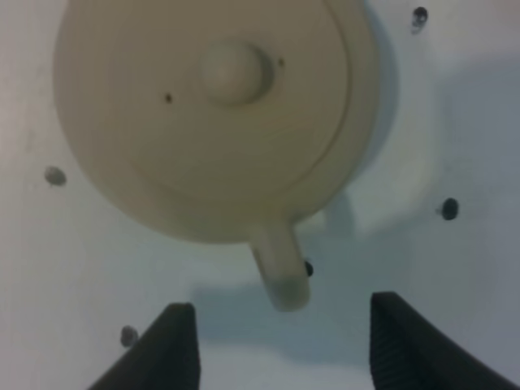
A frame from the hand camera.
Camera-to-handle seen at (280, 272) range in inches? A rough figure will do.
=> Close to 5 inches.
